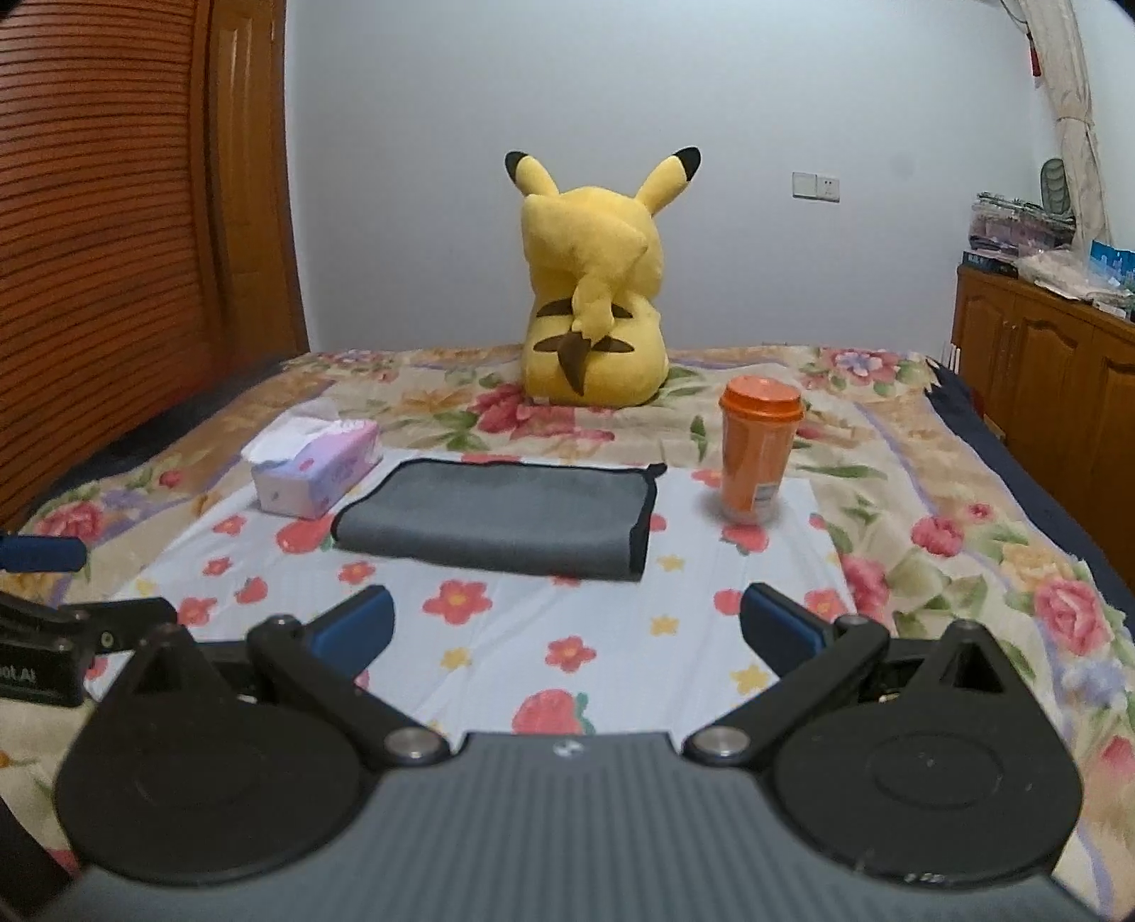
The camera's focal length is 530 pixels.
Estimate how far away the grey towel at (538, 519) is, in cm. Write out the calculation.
Actual size ≈ 30.5 cm
Edge pixels: (338, 515), (648, 522)
Size in pixels = √((648 - 338)² + (522 - 515)²) = 310 px
Depth = focal length · actual size / size in pixels = 530 · 30.5 / 310 = 52.1 cm
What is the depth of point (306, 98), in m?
1.514
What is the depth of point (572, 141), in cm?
152.0
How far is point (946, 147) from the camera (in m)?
1.242
